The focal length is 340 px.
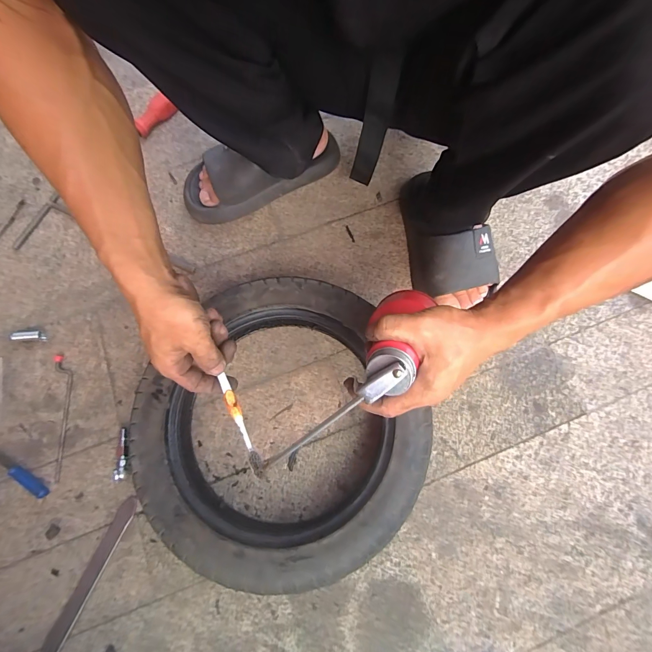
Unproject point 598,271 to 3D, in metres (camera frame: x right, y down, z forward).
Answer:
(0.201, -0.040, 0.250)

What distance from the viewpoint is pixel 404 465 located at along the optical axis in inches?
15.08

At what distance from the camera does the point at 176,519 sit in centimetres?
37.0

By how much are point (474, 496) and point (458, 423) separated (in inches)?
3.56

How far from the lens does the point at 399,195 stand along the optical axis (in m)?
0.550

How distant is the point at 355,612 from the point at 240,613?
0.444 ft

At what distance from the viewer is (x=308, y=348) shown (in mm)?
490

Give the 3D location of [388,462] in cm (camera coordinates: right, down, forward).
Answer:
(7.2, 15.5, 38.5)

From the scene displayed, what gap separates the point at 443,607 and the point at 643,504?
281mm

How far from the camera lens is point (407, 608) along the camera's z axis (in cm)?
40.2

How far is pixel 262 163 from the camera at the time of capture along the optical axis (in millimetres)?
447

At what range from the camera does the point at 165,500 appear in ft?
1.238

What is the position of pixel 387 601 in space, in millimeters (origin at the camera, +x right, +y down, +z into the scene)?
(73, 325, 401)

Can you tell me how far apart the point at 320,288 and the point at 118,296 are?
0.318 meters

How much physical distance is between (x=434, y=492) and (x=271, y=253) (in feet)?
1.342

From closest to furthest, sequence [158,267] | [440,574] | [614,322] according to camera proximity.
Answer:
[158,267] → [440,574] → [614,322]

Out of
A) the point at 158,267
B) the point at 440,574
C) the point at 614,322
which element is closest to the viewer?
the point at 158,267

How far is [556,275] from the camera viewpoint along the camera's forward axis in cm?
25.9

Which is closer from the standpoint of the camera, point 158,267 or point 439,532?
point 158,267

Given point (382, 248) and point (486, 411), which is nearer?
point (486, 411)

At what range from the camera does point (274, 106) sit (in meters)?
0.331

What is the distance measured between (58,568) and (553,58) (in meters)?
0.668
